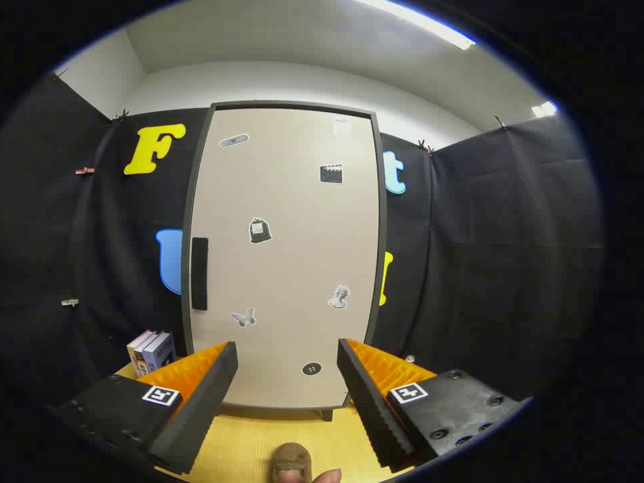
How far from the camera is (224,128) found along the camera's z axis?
0.387 meters

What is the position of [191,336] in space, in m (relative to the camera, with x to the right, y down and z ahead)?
(-0.254, 0.219, 0.344)

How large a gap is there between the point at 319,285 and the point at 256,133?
38.0 cm

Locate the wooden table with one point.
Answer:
(249, 443)

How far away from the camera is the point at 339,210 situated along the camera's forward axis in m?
0.422

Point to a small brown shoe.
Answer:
(293, 459)

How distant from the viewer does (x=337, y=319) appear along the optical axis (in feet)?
1.352

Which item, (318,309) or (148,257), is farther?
(148,257)

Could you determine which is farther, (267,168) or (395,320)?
(395,320)

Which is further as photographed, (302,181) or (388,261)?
(388,261)

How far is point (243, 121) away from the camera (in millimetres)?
396

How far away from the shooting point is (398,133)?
3.754 ft

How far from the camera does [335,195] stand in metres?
0.422

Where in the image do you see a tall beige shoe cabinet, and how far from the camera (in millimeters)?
(282, 255), 394 millimeters

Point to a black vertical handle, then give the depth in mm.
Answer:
[198, 274], 358 mm

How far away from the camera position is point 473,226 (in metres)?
0.959

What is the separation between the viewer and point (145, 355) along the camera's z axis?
358mm

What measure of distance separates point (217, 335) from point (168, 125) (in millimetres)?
1108

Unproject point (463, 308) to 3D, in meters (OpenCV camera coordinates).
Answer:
(0.764, 0.383, 0.929)

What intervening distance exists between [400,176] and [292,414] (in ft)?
4.178

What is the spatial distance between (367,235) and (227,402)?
1.834 ft
